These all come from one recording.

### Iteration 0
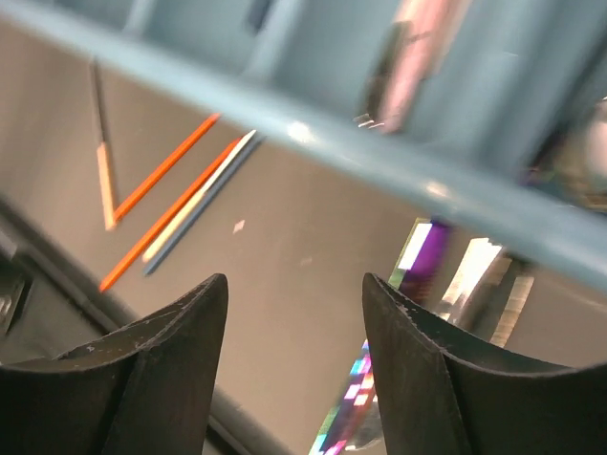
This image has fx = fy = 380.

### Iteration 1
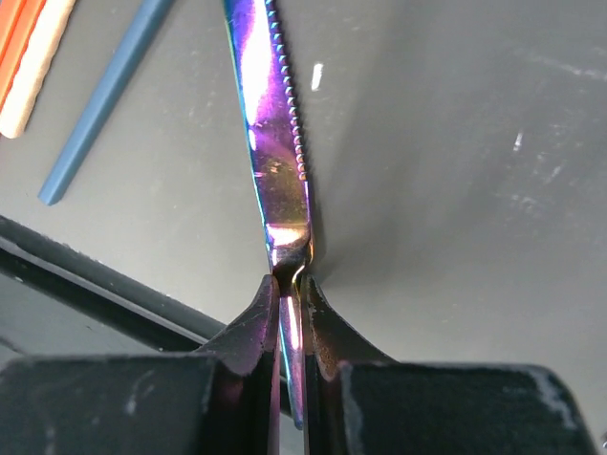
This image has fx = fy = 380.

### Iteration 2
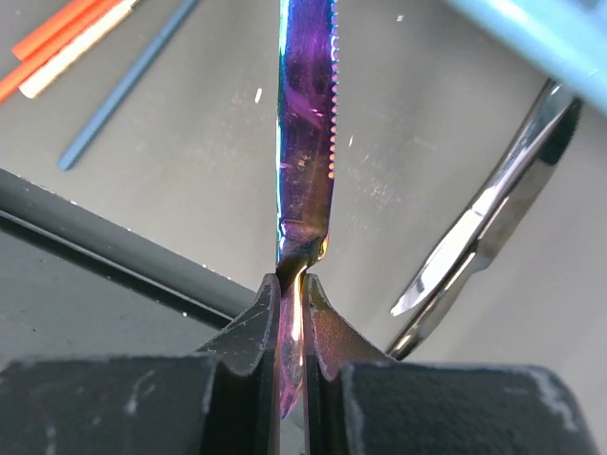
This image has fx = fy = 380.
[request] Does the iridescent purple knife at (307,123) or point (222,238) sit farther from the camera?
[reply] point (222,238)
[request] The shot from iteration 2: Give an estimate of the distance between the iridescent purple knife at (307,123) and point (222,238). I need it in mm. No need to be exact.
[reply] 146 millimeters
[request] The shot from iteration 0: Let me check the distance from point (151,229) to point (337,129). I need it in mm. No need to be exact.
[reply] 225 millimeters
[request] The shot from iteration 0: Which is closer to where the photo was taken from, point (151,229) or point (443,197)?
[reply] point (443,197)
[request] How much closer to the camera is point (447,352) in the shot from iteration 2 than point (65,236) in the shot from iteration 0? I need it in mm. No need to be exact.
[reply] 88 millimeters
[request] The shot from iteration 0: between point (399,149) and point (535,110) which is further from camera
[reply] point (535,110)
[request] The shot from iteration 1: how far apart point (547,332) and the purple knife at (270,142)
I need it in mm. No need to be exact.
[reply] 118 millimeters
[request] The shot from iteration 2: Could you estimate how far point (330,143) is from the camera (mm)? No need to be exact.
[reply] 128 millimeters
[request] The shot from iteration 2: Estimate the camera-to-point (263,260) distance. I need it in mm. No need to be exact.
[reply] 258 millimeters
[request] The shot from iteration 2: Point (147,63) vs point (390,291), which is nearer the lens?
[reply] point (147,63)
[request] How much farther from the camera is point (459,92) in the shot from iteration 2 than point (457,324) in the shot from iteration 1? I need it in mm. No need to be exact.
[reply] 81 millimeters
